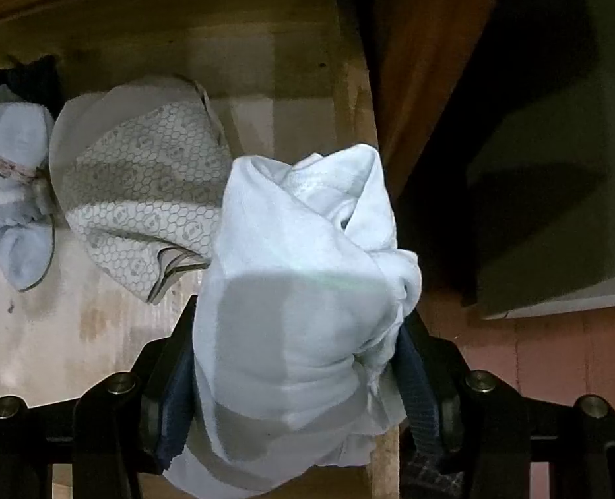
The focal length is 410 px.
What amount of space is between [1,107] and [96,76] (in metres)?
0.080

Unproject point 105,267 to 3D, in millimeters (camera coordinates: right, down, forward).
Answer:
(-112, 12, 208)

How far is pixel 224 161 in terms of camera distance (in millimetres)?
216

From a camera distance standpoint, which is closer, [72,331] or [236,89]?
[72,331]

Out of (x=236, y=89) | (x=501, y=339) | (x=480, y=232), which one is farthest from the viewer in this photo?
(x=501, y=339)

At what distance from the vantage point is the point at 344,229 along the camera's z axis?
0.101m

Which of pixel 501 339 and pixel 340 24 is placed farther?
pixel 501 339

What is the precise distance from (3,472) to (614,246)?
0.252 m

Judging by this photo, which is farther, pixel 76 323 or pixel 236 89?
pixel 236 89

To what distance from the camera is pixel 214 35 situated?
0.839 ft

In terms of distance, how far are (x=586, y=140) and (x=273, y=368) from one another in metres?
0.217

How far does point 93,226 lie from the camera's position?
0.644ft

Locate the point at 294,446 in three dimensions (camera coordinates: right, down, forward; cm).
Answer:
(-0.3, 5.0, 9.4)

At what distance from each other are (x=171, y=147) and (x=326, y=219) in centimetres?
14.1

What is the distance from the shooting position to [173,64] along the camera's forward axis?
25.1 centimetres

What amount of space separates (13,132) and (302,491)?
24.8 cm

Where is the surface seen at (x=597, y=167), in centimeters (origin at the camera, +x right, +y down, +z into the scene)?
(16.4, -4.0, 18.3)

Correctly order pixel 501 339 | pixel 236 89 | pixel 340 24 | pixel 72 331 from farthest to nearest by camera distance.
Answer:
pixel 501 339
pixel 236 89
pixel 72 331
pixel 340 24

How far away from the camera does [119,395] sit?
2.86 inches

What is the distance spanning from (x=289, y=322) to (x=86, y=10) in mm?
266

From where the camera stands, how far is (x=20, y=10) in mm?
102

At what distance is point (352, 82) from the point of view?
170 mm

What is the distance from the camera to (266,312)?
8.7 cm
